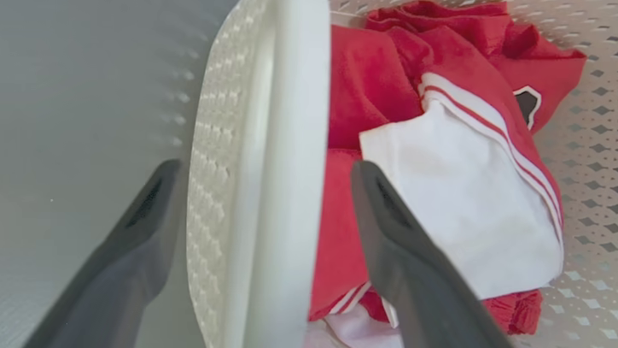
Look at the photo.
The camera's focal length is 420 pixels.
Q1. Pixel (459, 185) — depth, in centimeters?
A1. about 20 cm

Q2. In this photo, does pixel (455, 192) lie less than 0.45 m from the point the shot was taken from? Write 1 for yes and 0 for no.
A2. 1

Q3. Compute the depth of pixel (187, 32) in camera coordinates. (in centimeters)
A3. about 21 cm

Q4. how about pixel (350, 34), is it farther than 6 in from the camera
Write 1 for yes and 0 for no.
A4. 1

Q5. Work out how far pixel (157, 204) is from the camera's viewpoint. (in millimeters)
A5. about 88 mm

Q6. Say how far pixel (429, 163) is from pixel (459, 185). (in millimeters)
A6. about 19 mm

